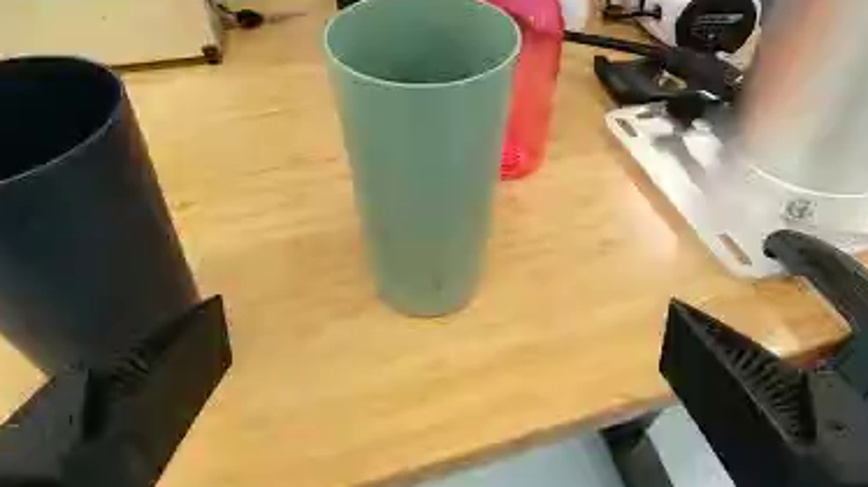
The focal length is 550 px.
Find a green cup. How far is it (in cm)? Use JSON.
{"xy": [425, 175], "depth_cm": 24.6}
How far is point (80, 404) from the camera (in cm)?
11.8
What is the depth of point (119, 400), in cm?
12.9
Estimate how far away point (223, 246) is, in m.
0.371
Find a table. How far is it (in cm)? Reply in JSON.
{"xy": [288, 395], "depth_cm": 29.5}
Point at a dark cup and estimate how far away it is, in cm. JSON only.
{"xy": [45, 202], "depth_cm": 18.1}
